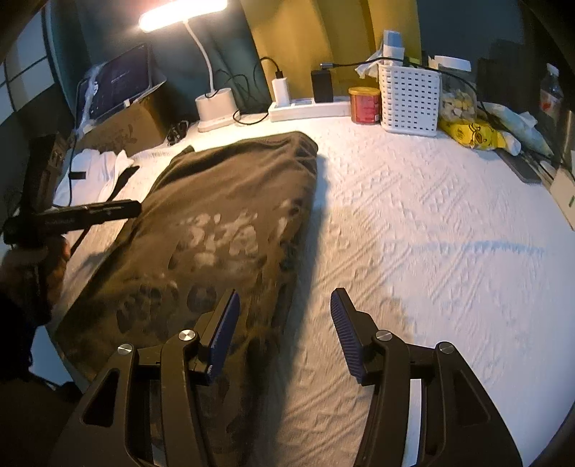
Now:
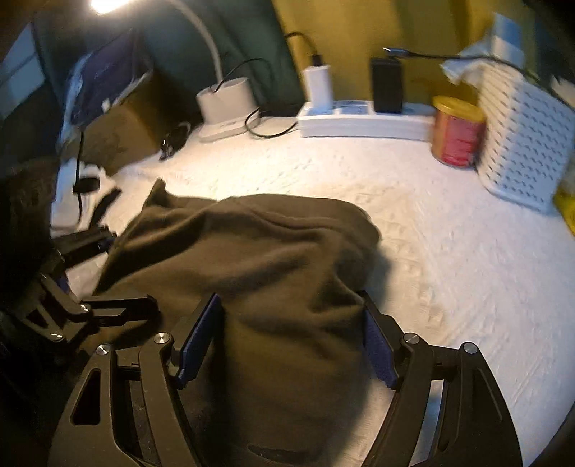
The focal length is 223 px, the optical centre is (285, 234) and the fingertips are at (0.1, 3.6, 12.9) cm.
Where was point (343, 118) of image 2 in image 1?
[296, 108]
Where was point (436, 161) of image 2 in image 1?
[354, 124]
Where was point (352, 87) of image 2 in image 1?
[301, 90]
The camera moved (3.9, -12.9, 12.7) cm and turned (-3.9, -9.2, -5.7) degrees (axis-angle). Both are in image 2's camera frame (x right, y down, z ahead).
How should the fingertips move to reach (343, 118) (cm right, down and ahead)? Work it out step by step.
Match in image 1: (296, 108)
Lens distortion: too large to triangulate
Depth by eye ≈ 22.1 cm
Right of the camera ≈ 6.5 cm
Down from the camera ≈ -13.1 cm
Offset = (right, down, depth) − fingertips = (6.5, -13.1, 22.1) − (0.1, 3.6, 12.9) = (6.4, -16.7, 9.2) cm
Would the fingertips close on that exact spot? no
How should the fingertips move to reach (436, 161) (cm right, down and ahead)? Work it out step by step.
Match in image 1: (354, 124)
Lens distortion: too large to triangulate
Depth by eye ≈ 17.8 cm
Right of the camera ≈ 15.2 cm
Down from the camera ≈ -7.3 cm
Offset = (right, down, depth) − fingertips = (15.2, -7.3, 17.8) − (0.1, 3.6, 12.9) = (15.1, -10.9, 4.9) cm
Would the fingertips close on that exact spot? no
